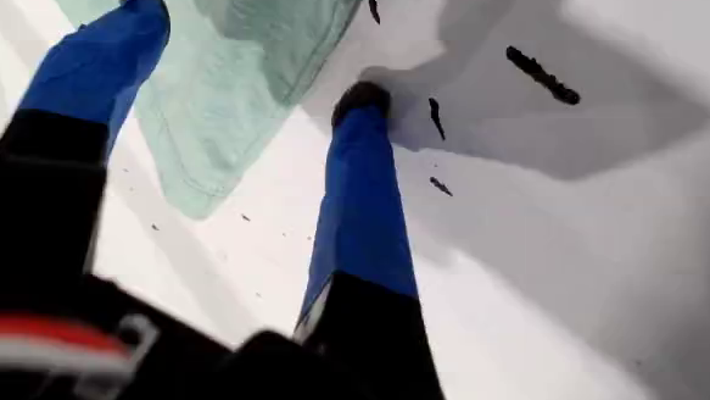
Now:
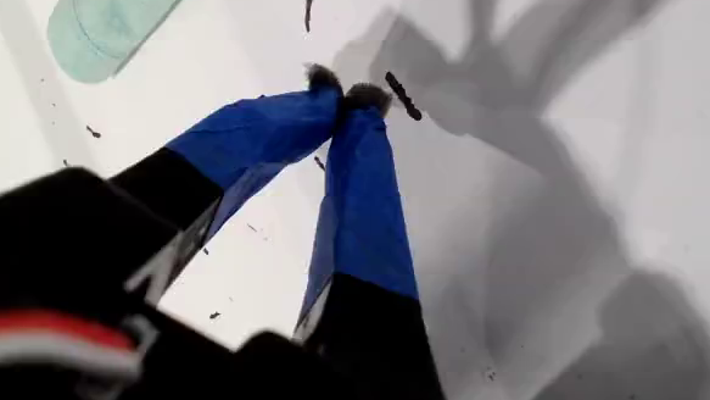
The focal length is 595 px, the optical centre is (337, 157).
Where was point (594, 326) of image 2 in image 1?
out of view
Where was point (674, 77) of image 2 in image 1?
out of view
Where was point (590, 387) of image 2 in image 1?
out of view
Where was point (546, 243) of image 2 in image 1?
out of view
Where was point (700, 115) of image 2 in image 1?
out of view
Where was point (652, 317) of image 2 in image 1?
out of view
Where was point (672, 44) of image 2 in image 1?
out of view
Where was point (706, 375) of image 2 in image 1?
out of view
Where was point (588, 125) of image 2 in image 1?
out of view
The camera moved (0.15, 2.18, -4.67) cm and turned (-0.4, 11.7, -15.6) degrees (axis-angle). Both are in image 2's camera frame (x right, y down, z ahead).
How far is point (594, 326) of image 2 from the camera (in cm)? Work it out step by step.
Match in image 1: out of view, so can't triangulate
Depth by eye ≈ 14.8 cm
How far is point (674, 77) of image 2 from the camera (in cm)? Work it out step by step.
Match in image 1: out of view, so can't triangulate
Depth by eye ≈ 12.4 cm
